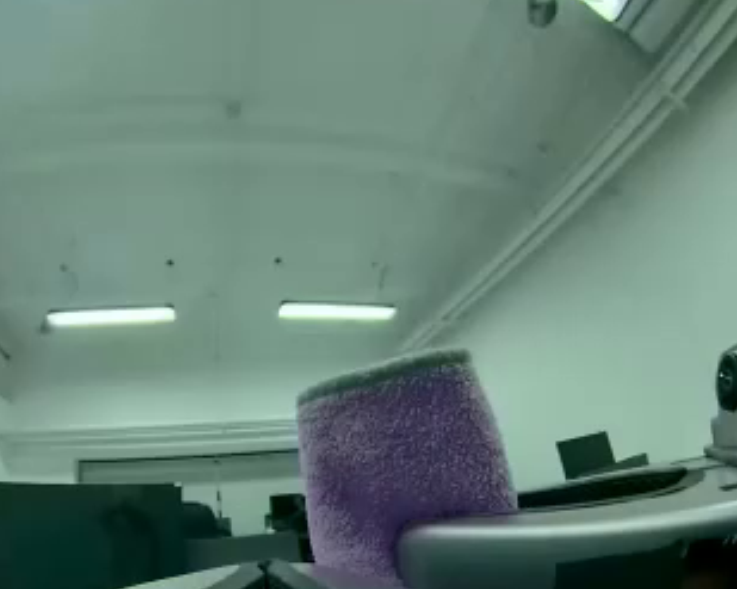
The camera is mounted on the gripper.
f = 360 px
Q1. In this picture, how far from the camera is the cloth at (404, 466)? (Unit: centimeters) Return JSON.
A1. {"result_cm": 10.4}

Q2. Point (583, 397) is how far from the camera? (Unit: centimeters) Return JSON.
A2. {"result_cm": 287.7}

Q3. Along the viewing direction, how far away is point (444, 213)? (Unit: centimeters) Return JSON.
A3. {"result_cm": 367.9}

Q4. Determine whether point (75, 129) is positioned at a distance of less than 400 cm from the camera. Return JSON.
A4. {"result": true}

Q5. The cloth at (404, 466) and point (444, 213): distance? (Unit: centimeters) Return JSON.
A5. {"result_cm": 374.2}

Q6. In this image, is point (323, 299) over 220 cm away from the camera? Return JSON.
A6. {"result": true}

